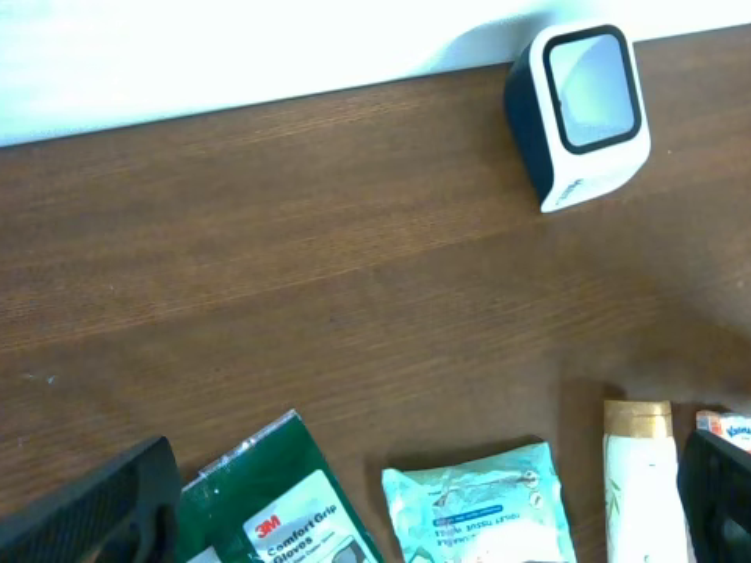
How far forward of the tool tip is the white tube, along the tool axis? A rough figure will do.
176 mm

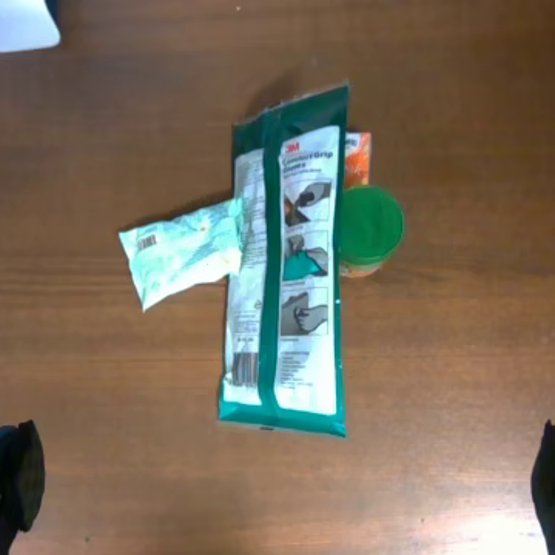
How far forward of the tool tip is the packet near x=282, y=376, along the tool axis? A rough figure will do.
280 mm

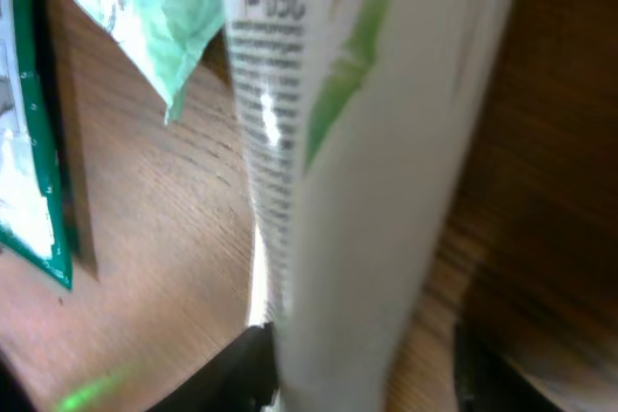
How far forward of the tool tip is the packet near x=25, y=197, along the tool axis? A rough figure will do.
99 mm

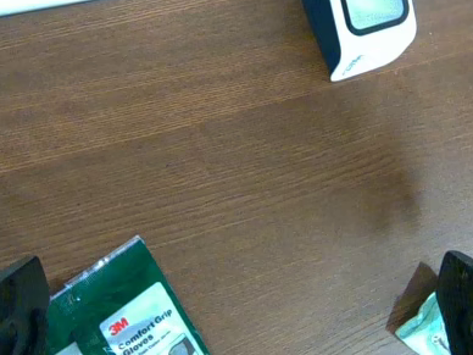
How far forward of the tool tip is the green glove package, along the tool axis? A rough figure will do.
163 mm

